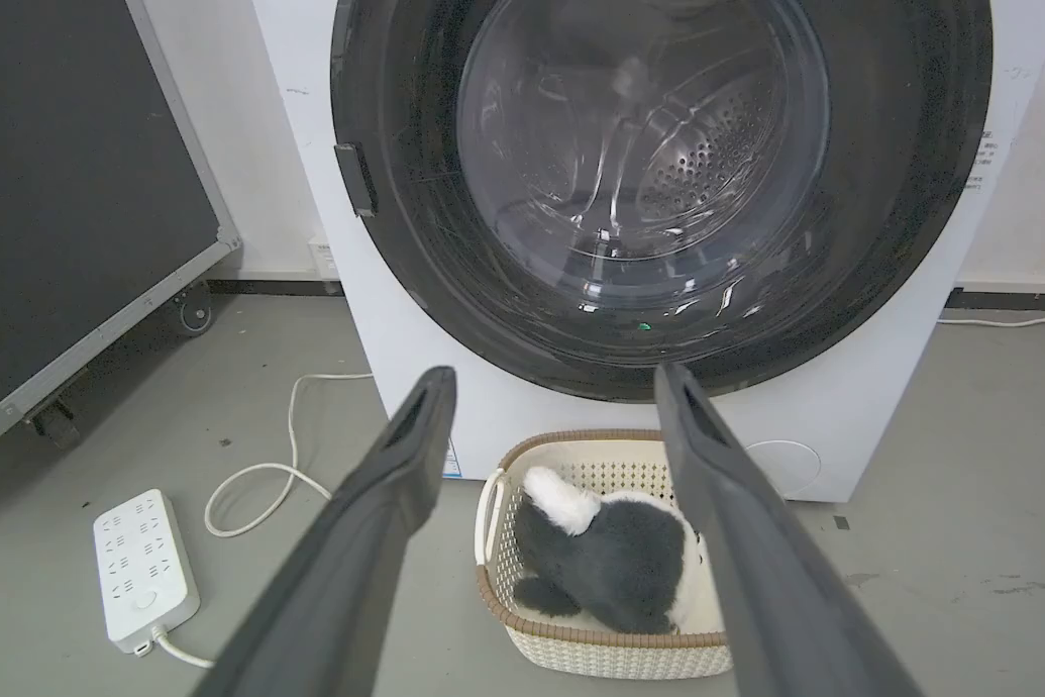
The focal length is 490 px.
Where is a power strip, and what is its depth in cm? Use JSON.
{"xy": [143, 567], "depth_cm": 62.4}
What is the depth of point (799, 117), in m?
0.400
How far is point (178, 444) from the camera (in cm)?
84.7
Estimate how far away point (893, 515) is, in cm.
65.6
